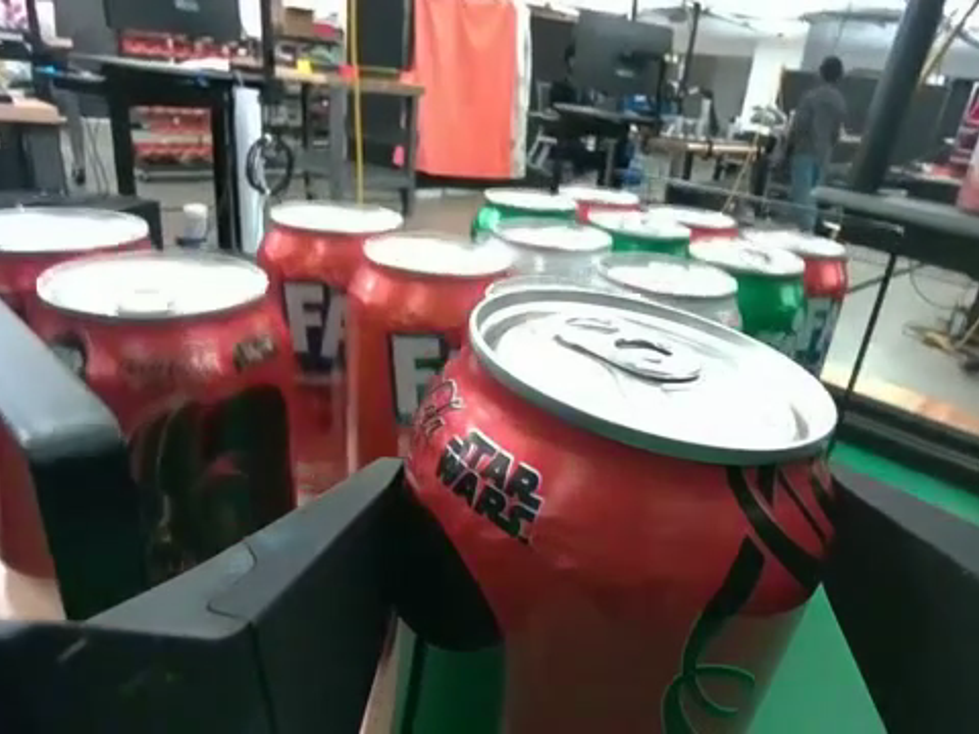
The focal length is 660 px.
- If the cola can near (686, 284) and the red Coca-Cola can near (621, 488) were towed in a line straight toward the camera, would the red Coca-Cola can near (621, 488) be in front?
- yes
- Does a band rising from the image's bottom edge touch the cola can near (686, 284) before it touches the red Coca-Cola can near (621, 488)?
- no
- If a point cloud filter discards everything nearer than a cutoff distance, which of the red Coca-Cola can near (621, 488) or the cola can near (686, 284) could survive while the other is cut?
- the cola can
